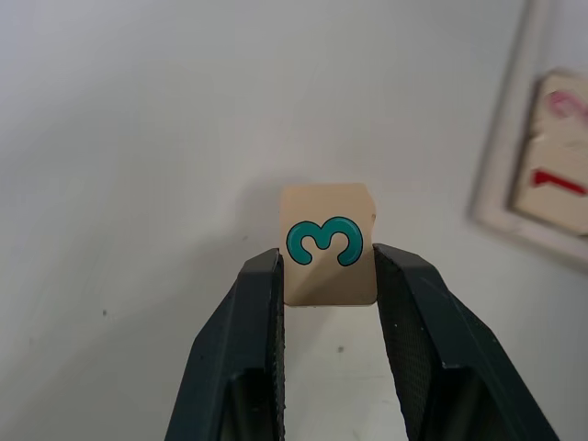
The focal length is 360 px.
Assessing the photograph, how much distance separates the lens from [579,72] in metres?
0.159

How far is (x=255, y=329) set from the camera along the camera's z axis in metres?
0.065

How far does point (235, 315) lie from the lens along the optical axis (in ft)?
0.225

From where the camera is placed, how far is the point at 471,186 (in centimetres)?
14.0

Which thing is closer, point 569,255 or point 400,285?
point 400,285

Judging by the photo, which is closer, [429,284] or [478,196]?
[429,284]

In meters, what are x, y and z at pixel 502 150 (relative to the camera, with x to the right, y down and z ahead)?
(0.084, -0.028, 0.144)

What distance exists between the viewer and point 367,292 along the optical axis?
94 millimetres

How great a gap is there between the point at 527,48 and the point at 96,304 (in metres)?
0.212

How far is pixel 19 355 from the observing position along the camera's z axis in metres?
0.117

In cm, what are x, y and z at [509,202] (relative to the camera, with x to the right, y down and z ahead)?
(8.1, -0.6, 13.5)

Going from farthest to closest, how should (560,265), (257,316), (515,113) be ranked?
(515,113)
(560,265)
(257,316)

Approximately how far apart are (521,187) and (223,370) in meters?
0.129

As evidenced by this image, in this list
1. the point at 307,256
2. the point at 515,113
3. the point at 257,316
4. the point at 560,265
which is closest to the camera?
the point at 257,316

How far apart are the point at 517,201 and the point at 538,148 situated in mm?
26

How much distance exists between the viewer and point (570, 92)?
15.4cm

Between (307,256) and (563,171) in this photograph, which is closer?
(307,256)

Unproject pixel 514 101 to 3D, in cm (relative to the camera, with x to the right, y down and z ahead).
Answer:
(9.5, -5.1, 15.4)

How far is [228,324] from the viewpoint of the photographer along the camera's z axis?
0.068m

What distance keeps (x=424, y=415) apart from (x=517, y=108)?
14.0cm

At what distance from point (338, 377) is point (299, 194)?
0.052m

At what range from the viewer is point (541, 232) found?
0.131 metres

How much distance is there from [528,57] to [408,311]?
155 mm
